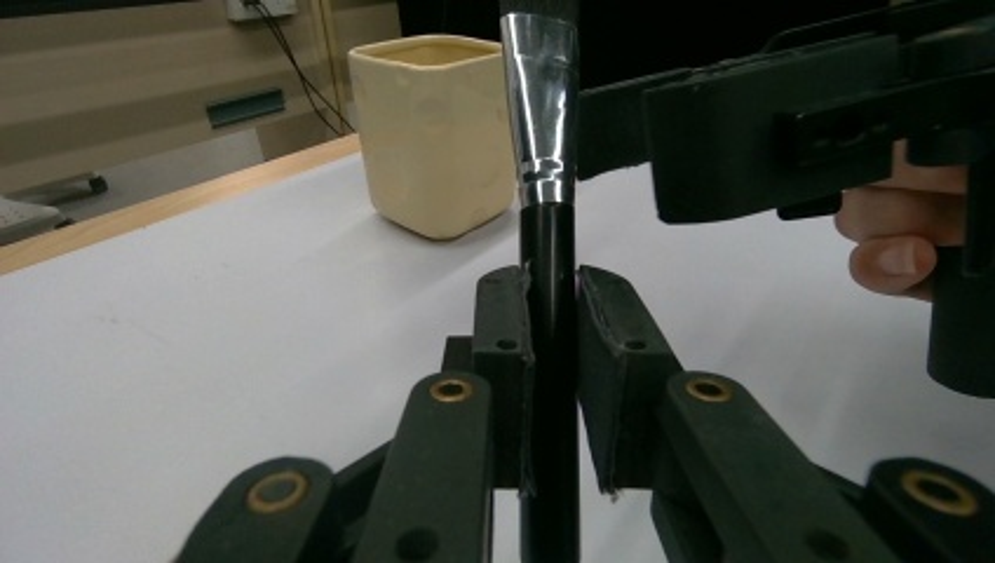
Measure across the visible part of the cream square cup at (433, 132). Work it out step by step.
Real size: about 13.8 cm
Endpoints: (422, 35), (445, 238)
Apparent size = sqrt((445 - 422)^2 + (238 - 35)^2) = 204 px
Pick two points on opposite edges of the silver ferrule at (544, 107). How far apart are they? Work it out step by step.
Real size: about 1.3 cm
Endpoints: (510, 109), (576, 106)
Apparent size = sqrt((576 - 510)^2 + (109 - 106)^2) = 66 px
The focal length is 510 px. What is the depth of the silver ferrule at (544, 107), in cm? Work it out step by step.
Depth = focal length * real size / apparent size = 510 * 1.3 / 66 = 10.0 cm
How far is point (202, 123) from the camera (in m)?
1.296
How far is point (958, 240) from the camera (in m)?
0.136
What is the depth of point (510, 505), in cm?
18.4
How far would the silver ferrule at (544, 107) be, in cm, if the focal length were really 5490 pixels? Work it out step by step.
Depth = focal length * real size / apparent size = 5490 * 1.3 / 66 = 108.1 cm
